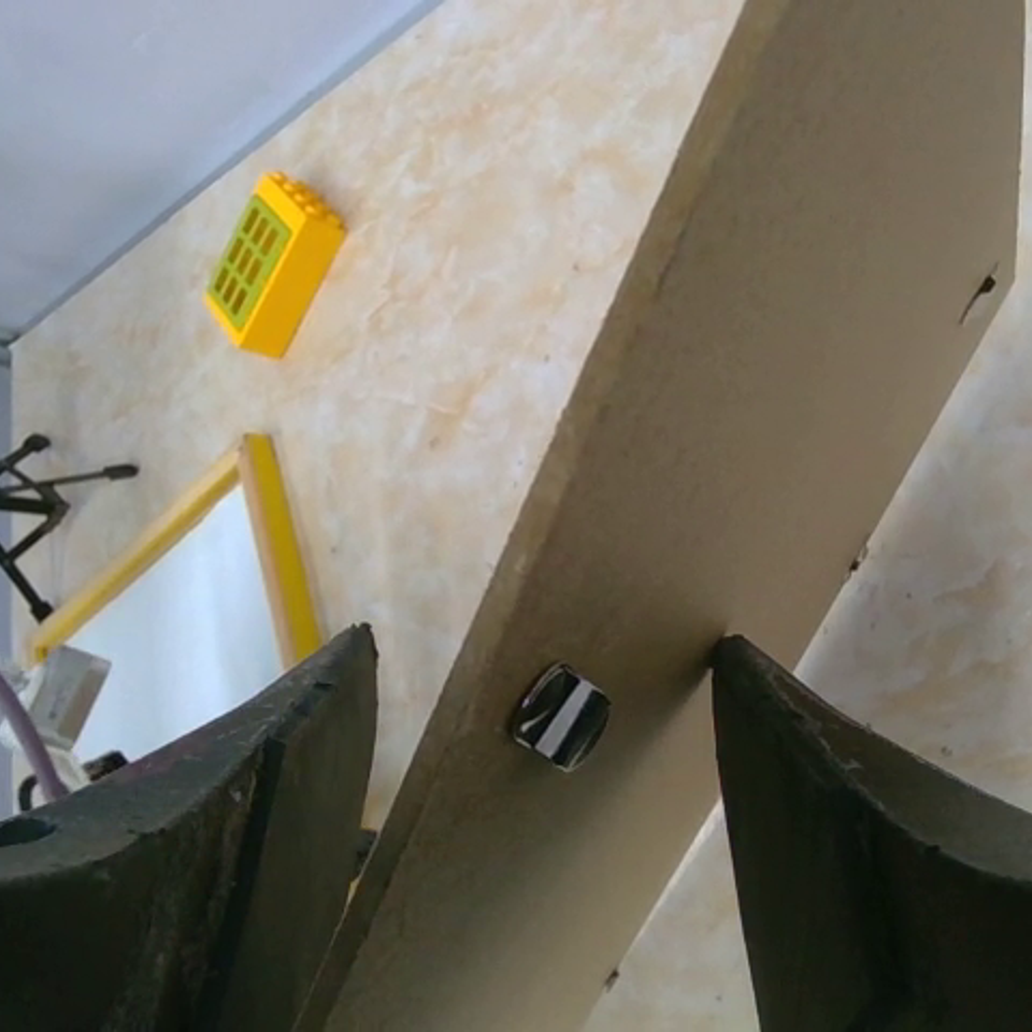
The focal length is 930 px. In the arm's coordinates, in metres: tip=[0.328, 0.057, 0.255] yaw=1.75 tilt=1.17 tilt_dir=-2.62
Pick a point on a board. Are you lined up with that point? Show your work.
Board: pixel (803, 280)
Spot straight below the gripper: (964, 678)
Error right in the picture ≈ 0.047 m, after correcting for the viewing angle (in raw pixels, the point is left of the landing spot)
Error up in the picture ≈ 0.048 m
Picture right, in the arm's axes = (cos(yaw), sin(yaw)) = (cos(1.75), sin(1.75)) = (-0.178, 0.984)
Picture up, in the arm's axes = (-sin(yaw), cos(yaw)) = (-0.984, -0.178)
Move = error right × picture right + error up × picture up = 0.047 × (-0.178, 0.984) + 0.048 × (-0.984, -0.178) = (-0.056, 0.038) m
New position = tip + move = (0.328, 0.057) + (-0.056, 0.038) = (0.272, 0.095) m
Length of the move = √((-0.056)² + 0.038²) = 0.068 m
Lined up (within 0.02 m)? 0.068 ≥ 0.02, so no
